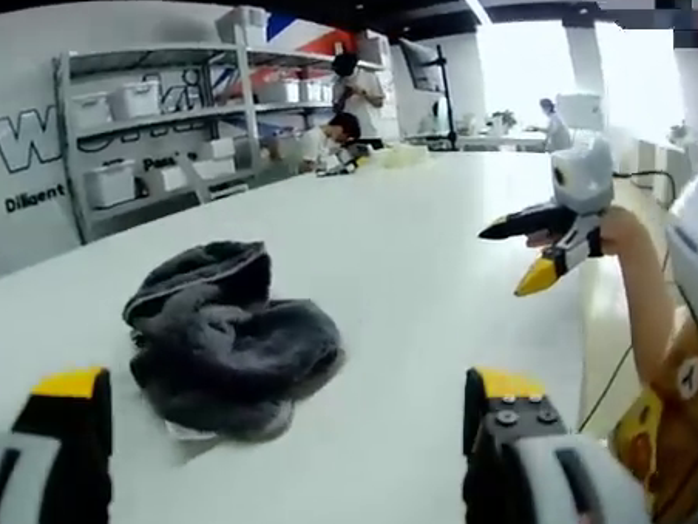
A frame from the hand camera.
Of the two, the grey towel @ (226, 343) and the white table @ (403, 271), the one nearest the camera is the grey towel.
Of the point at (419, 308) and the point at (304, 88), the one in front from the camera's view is the point at (419, 308).
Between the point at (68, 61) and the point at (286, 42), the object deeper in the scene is the point at (286, 42).
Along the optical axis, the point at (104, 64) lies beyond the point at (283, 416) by 134 cm.
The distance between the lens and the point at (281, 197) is 110 cm.
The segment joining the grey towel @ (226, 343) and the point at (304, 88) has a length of 343 cm.
